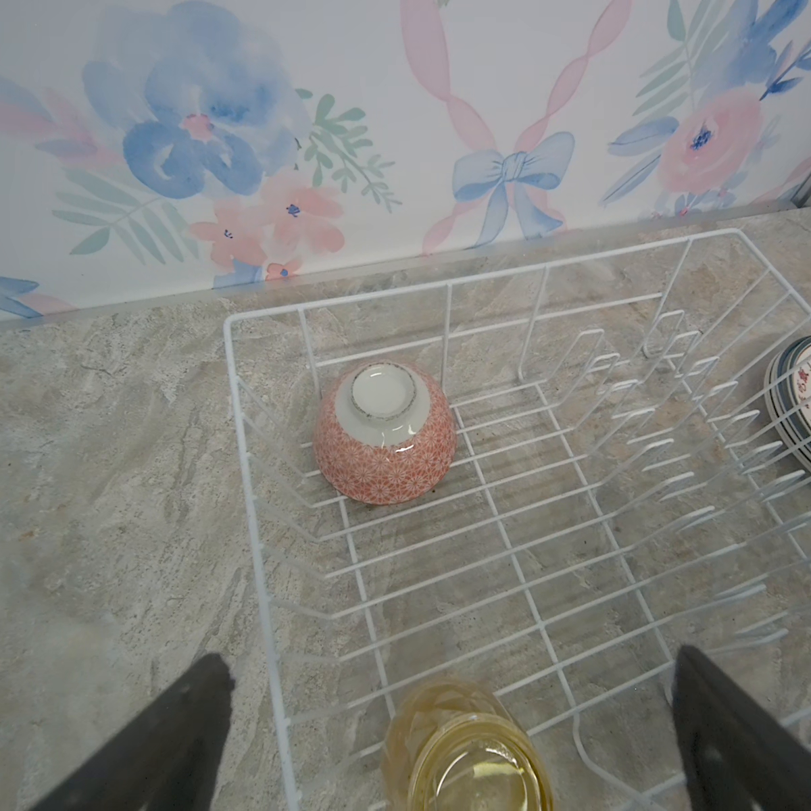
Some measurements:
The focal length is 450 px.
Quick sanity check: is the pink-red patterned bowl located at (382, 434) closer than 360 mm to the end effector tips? Yes
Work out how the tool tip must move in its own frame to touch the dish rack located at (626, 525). 159 mm right, 162 mm down, 242 mm forward
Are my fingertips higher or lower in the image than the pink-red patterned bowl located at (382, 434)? Lower
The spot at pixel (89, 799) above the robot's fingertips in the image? No
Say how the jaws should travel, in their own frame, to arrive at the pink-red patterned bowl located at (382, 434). 39 mm left, 67 mm down, 219 mm forward
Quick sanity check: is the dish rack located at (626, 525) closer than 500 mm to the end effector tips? Yes
